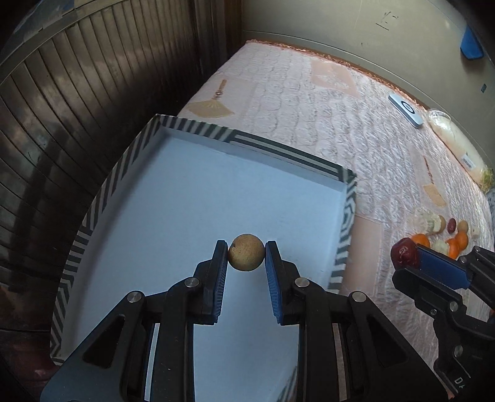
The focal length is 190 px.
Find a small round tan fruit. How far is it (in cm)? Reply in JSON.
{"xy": [246, 250], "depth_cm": 11.3}
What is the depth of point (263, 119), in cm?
23.2
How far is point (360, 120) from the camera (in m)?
0.25
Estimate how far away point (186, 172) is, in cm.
19.4
